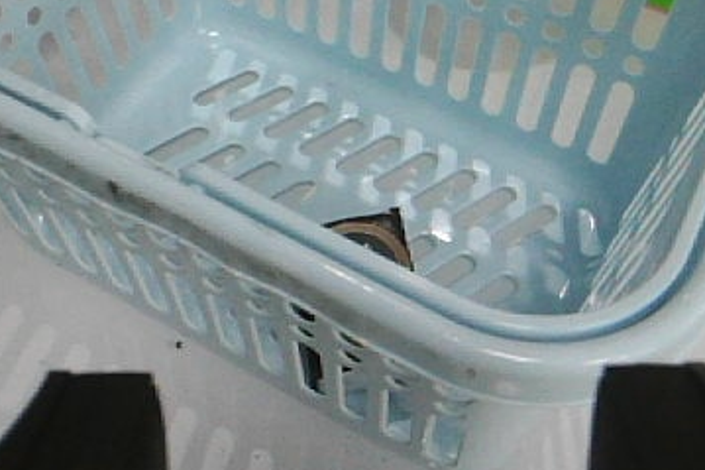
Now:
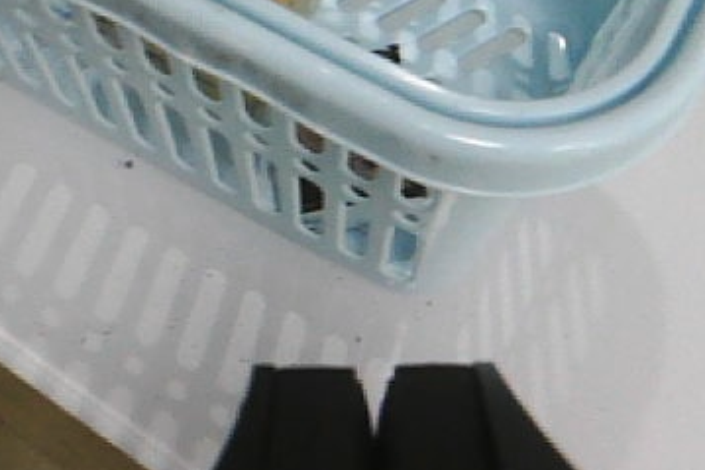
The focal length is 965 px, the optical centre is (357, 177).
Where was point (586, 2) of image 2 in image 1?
[612, 181]
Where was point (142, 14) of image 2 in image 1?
[196, 235]
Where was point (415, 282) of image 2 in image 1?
[458, 465]
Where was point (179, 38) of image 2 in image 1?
[231, 256]
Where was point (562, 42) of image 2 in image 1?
[591, 219]
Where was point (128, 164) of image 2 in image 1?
[178, 344]
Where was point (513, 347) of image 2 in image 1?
out of view
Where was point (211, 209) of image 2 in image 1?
[255, 389]
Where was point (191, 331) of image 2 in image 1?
out of view
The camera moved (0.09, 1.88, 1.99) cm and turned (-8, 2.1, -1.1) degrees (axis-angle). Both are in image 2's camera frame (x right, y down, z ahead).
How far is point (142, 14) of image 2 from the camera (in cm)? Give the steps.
In image 1: (196, 235)
Lens distortion: small
Without the rotation = (196, 235) rotated by (8, -2.1, 1.1) degrees = (159, 96)
Shift in y = 96 - 14 = 82 px
Pixels from centre = 96 - 177 = -81 px
Depth = (focal length × move down - pixels from centre × move ahead) / shift = (965 × 1.88 - (-81) × 1.99) / 82 = (1814.2 - (-161.19)) / 82 = 1975.39 / 82 = 24.1 cm
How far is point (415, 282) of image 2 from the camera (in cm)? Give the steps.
In image 1: (458, 465)
Lens distortion: small
Without the rotation = (458, 465) rotated by (8, -2.1, 1.1) degrees = (416, 324)
Shift in y = 324 - 282 = 42 px
Pixels from centre = 324 - 177 = 147 px
Depth = (focal length × move down - pixels from centre × move ahead) / shift = (965 × 1.88 - 147 × 1.99) / 42 = (1814.2 - 292.53) / 42 = 1521.67 / 42 = 36.2 cm
